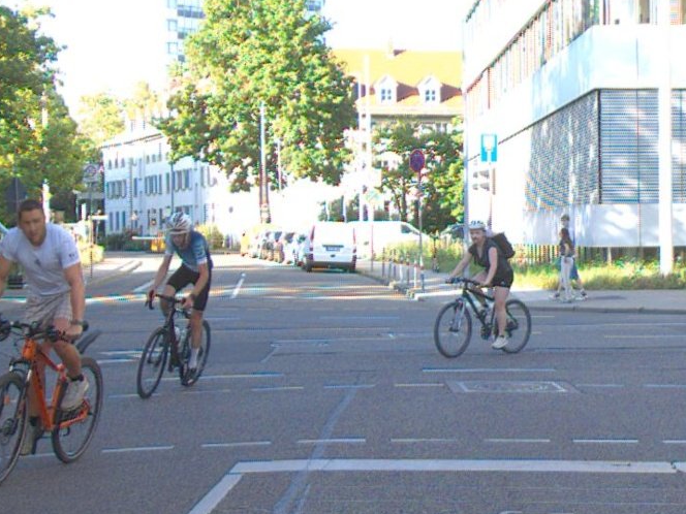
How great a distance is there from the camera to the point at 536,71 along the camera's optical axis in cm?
6156

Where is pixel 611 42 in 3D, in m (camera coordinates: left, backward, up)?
(-7.51, -46.38, 5.75)

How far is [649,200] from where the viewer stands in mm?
46605

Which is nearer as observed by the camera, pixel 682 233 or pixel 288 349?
pixel 288 349

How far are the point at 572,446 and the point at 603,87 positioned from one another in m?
35.2

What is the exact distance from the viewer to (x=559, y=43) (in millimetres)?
54952

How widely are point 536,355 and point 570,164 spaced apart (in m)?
32.9

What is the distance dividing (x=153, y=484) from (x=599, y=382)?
277 inches

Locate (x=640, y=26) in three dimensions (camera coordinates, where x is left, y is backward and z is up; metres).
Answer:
(-8.34, -46.39, 6.21)

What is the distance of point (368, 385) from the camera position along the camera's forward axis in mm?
16835

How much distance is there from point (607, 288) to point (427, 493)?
30.4 meters

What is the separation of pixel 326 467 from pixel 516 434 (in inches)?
84.6

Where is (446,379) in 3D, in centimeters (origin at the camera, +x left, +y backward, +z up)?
(-107, -1723, -120)

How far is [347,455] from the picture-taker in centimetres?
1170

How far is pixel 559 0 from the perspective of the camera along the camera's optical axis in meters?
54.7

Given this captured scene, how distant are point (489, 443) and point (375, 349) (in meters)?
9.51

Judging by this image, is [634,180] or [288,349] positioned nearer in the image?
[288,349]

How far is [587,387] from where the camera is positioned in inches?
646

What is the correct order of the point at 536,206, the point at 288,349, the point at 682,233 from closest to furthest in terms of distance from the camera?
the point at 288,349 → the point at 682,233 → the point at 536,206

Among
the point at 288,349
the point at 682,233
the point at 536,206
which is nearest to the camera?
the point at 288,349

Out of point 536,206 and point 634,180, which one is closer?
point 634,180

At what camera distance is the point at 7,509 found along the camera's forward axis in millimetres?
10281

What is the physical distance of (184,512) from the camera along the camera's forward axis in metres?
9.67
